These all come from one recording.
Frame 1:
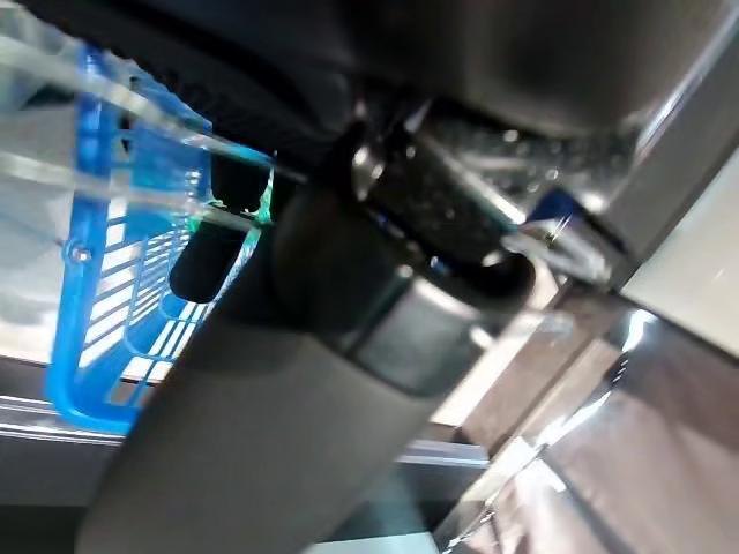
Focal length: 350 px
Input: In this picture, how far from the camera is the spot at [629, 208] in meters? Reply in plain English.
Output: The image puts the spot at [629, 208] at a depth of 0.625 m.
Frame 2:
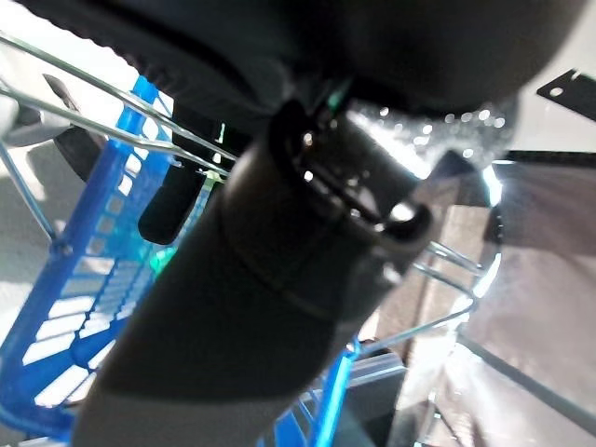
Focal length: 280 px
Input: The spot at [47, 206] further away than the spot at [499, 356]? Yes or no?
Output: No.
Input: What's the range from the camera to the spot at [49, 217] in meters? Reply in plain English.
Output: The spot at [49, 217] is at a depth of 0.438 m.
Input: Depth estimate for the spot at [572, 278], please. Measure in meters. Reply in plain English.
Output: Seen from the camera, the spot at [572, 278] lies at a depth of 0.618 m.
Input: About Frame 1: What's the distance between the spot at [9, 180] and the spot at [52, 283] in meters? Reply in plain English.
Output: As the crow flies, the spot at [9, 180] to the spot at [52, 283] is 0.139 m.
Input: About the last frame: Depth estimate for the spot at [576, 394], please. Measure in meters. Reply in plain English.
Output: The depth of the spot at [576, 394] is 0.569 m.
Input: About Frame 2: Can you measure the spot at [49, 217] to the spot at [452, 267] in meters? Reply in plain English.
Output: The Euclidean distance from the spot at [49, 217] to the spot at [452, 267] measures 0.832 m.
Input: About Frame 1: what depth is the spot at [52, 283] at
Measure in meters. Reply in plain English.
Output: The estimated depth of the spot at [52, 283] from the camera is 0.476 m.
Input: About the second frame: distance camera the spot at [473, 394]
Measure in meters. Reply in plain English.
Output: The spot at [473, 394] has a depth from the camera of 0.771 m.
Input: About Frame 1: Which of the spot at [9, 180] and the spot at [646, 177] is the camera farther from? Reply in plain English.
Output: Between the spot at [9, 180] and the spot at [646, 177], the greater distance from the camera belongs to the spot at [646, 177].
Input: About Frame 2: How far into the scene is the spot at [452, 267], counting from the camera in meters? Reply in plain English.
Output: In camera coordinates, the spot at [452, 267] has a depth of 0.710 m.
